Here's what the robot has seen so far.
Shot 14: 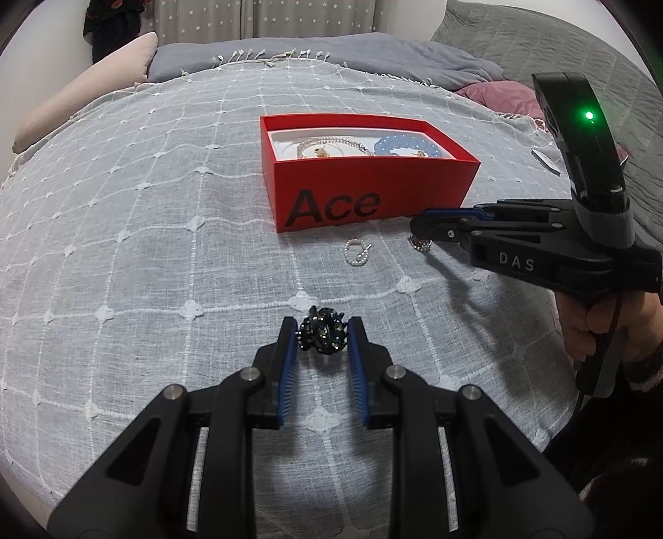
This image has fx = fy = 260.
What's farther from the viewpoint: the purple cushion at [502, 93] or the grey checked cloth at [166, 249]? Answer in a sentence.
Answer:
The purple cushion is further away.
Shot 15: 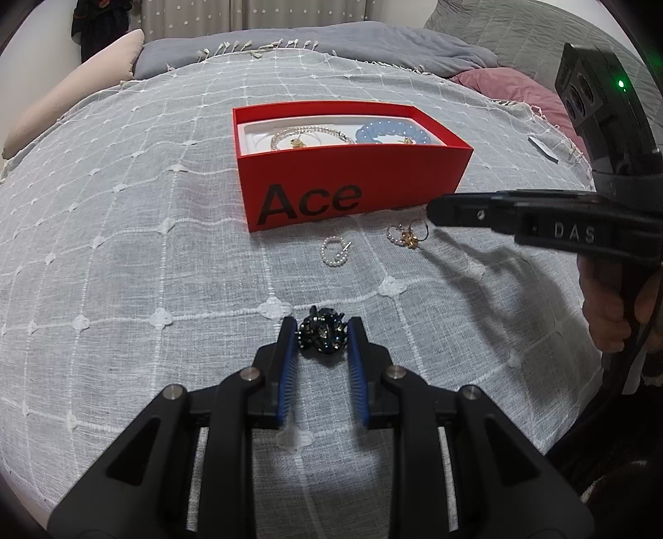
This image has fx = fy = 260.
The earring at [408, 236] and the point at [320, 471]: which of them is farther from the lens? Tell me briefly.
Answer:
Looks like the earring at [408, 236].
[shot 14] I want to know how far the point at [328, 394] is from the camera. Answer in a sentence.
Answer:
I'd estimate 0.117 metres.
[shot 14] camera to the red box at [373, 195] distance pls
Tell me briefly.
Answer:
0.179 metres or so.
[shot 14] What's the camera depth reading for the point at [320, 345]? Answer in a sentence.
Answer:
The depth is 0.113 metres.
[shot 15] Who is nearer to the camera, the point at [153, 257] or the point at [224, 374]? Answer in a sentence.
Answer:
The point at [224, 374] is in front.
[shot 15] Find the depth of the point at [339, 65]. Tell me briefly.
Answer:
0.523 metres, roughly.
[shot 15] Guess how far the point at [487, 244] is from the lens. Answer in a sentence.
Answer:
I'd estimate 0.179 metres.
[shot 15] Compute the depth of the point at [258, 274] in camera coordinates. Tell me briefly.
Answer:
0.148 metres.
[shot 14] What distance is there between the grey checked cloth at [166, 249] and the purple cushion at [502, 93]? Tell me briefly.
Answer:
Approximately 1.077 metres.
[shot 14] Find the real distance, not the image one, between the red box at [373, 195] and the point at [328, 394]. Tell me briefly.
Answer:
Close to 0.136 metres.
